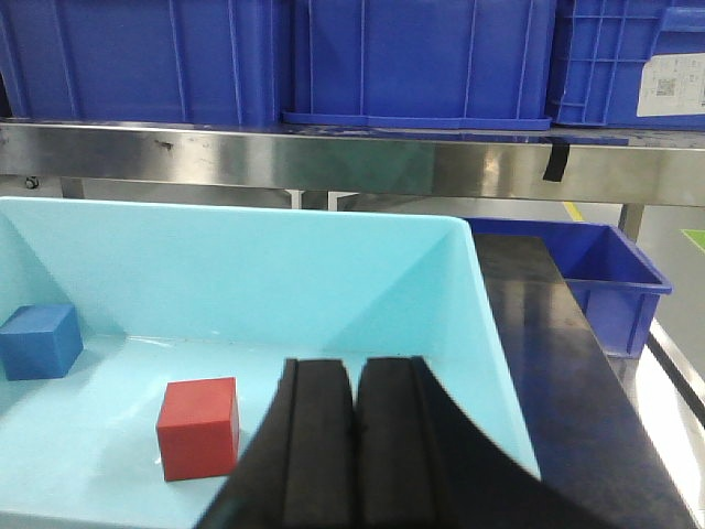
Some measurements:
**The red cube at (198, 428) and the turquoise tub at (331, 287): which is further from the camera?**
the turquoise tub

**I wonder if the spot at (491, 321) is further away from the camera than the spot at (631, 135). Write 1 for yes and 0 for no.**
0

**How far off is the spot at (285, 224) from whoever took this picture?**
34.8 cm

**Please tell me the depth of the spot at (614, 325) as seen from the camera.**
107.3 cm

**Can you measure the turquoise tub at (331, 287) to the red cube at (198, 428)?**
13.3 cm

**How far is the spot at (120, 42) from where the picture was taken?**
61.8 cm

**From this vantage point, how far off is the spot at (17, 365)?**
33.3 cm

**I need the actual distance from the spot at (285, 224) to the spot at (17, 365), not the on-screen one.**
18.4 cm

